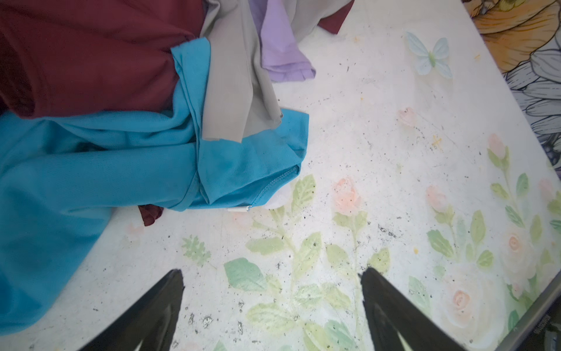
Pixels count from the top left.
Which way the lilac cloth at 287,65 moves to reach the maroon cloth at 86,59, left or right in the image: left.
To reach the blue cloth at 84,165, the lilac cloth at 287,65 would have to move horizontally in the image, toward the left.
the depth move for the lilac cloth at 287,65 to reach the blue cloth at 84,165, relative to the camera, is closer
